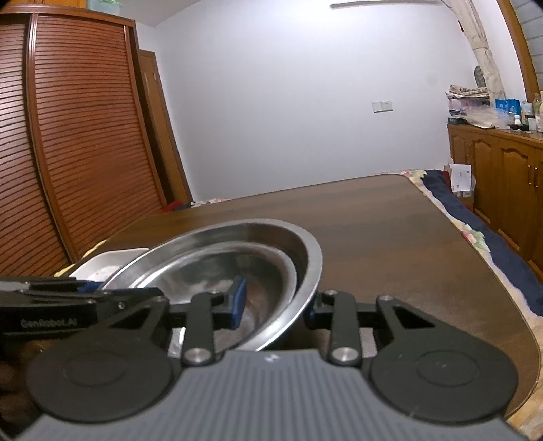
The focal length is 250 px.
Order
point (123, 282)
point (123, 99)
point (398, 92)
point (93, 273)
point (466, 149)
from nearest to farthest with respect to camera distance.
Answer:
point (123, 282) → point (93, 273) → point (123, 99) → point (466, 149) → point (398, 92)

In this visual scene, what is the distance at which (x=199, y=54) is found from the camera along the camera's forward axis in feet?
6.366

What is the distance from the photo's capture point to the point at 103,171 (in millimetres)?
977

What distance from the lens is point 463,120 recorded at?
4.497ft

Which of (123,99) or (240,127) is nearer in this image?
(123,99)

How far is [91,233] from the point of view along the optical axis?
0.893 m

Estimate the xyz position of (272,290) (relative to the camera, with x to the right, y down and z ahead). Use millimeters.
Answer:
(-1, 44, 160)

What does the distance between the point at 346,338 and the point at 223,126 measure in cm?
236.5

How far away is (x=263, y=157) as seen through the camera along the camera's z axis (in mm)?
2215

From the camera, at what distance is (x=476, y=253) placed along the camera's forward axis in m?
0.171

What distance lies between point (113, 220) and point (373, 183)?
3.686 feet

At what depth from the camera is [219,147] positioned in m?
2.273

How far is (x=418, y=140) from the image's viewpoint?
180.2 cm

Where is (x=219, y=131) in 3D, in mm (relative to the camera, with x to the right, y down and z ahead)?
(-510, -864, 2213)

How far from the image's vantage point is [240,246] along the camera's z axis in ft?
0.636

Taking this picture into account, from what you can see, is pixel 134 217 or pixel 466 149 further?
pixel 466 149

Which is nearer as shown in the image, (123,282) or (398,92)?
(123,282)

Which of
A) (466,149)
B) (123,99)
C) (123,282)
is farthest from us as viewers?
(466,149)

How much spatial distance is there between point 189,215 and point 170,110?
2.228 meters

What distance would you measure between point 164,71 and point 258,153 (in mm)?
1382

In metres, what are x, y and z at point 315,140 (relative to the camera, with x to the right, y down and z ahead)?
(0.362, -0.706, 2.042)

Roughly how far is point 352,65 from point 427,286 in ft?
6.950

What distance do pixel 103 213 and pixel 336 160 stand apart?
179.6cm
